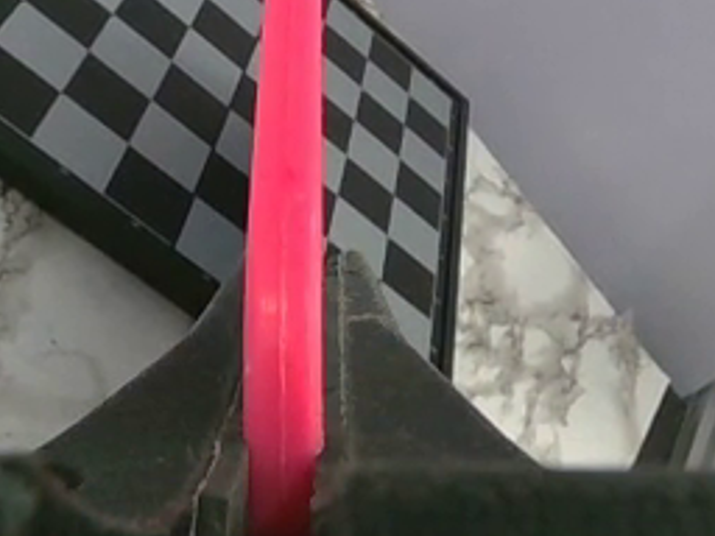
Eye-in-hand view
depth check: the spot at (191, 473) vs the spot at (624, 57), which is farther
=> spot at (624, 57)
Of the two, the spot at (107, 425) and the spot at (434, 202), which one is farther back?
=> spot at (434, 202)
Tell me how far it is between the spot at (191, 473) and the spot at (705, 459). (in cm) Roughly is fine. Number only.
=> 71
